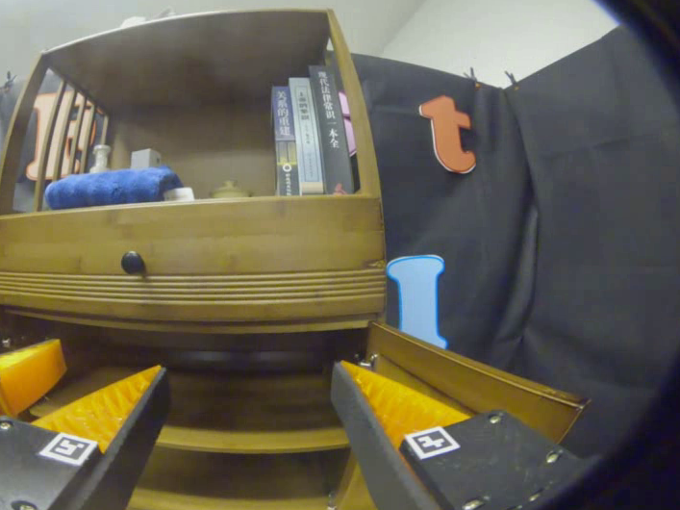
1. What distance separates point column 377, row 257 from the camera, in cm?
29.9 centimeters.
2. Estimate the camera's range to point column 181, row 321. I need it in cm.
25.6 centimeters.
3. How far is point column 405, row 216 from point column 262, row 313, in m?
0.513 meters.
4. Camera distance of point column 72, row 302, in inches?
8.7 inches.
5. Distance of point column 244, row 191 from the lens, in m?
0.602 meters.
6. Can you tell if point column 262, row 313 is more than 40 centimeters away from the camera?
No.
